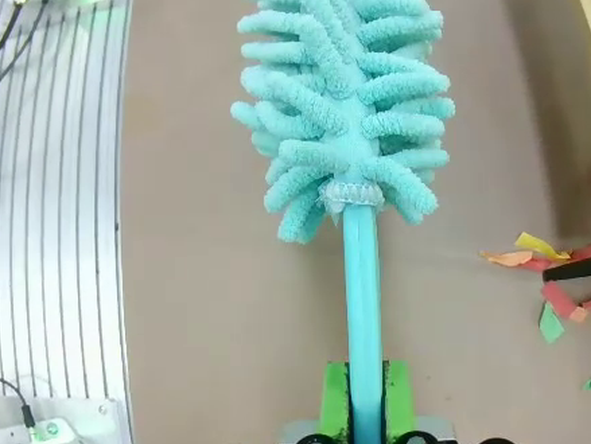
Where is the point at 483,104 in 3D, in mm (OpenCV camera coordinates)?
(182, -117, 442)

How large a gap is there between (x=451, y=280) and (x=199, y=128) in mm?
277

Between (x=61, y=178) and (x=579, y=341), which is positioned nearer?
(x=579, y=341)

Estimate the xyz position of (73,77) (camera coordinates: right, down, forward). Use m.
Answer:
(-0.332, -0.216, 0.655)

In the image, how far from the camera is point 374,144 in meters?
0.134

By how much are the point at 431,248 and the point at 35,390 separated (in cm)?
54.3

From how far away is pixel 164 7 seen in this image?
0.499 metres

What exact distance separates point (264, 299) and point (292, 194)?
0.300 m

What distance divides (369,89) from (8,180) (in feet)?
2.205

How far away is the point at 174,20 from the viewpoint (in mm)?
494

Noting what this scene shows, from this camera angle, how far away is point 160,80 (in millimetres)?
481

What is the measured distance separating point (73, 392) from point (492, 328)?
0.515 metres

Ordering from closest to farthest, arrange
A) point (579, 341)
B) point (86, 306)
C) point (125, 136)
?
1. point (579, 341)
2. point (125, 136)
3. point (86, 306)

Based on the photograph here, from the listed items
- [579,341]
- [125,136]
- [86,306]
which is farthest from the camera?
[86,306]

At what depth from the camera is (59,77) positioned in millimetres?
658

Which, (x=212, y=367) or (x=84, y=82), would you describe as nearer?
(x=212, y=367)

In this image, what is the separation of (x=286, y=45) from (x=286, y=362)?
32.9 centimetres

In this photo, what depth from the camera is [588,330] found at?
39.2cm

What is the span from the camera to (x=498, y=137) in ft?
1.425

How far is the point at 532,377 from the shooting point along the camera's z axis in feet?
1.281

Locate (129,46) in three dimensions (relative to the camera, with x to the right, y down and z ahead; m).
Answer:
(-0.183, -0.193, 0.493)

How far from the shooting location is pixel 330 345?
16.42 inches

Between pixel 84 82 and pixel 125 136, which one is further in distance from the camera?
pixel 84 82
